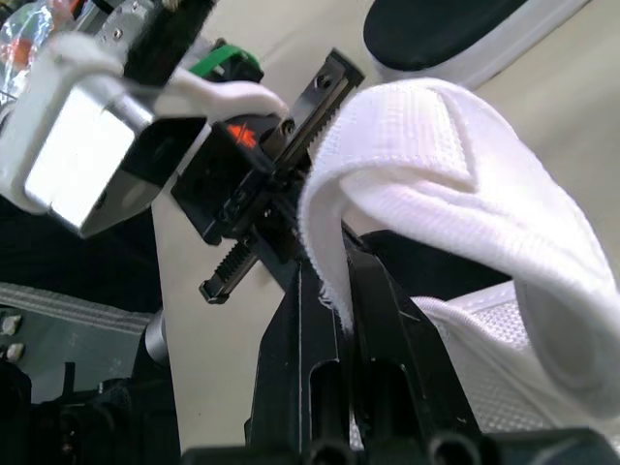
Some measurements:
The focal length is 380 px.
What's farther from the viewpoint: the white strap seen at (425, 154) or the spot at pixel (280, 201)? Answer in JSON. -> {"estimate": "spot at pixel (280, 201)"}
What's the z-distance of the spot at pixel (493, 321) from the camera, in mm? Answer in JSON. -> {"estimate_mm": 108}
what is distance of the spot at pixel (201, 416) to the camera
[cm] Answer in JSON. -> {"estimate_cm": 20.9}
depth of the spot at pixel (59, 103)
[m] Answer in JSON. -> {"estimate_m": 0.087}
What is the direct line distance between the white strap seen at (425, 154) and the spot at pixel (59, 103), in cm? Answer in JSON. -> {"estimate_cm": 8.5}
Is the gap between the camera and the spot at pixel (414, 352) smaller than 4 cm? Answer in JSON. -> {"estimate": false}
